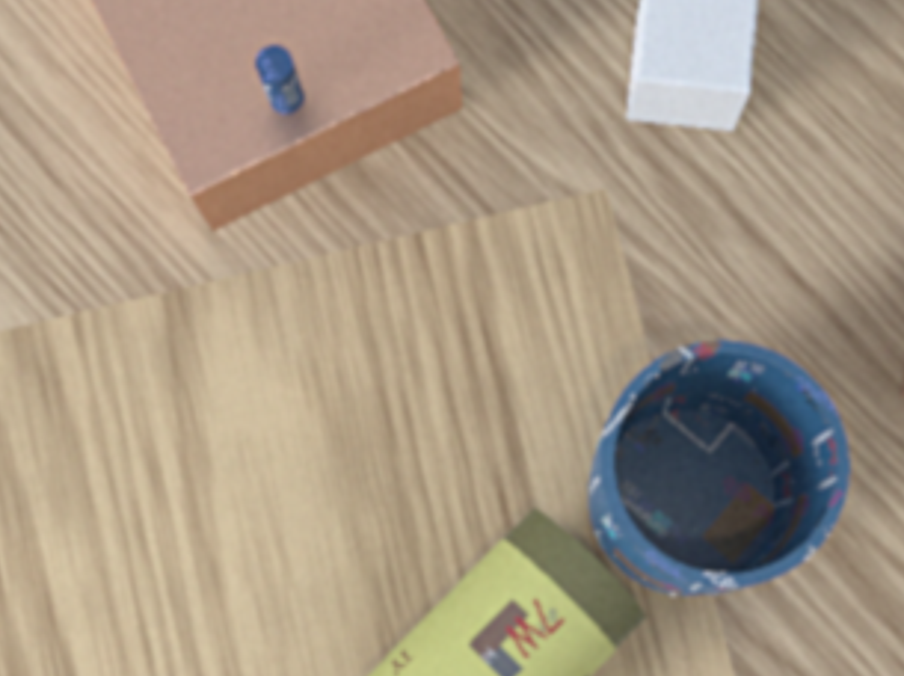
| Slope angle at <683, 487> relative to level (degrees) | 0 deg |
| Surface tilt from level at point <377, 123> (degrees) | 90 deg |
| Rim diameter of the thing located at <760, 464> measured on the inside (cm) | 6.6 centimetres |
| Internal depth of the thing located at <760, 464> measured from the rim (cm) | 9.0 centimetres |
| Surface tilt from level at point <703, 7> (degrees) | 0 deg |
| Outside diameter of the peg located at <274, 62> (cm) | 1.2 centimetres |
